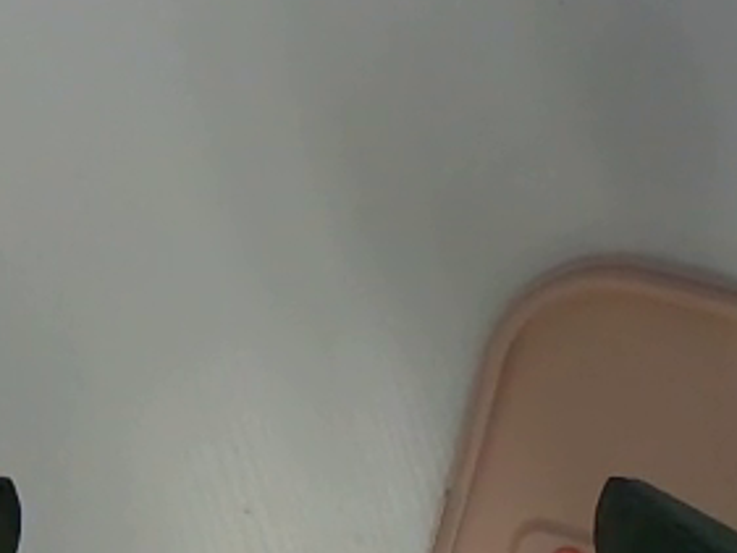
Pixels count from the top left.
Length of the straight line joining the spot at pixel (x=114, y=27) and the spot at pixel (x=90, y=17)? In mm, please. approx. 9mm
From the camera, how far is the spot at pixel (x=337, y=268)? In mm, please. approx. 332mm
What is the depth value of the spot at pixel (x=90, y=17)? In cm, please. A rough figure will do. approx. 35cm
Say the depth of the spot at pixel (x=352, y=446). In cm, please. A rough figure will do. approx. 33cm
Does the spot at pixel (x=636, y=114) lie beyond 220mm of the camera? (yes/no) yes
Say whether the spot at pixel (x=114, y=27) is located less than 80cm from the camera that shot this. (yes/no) yes
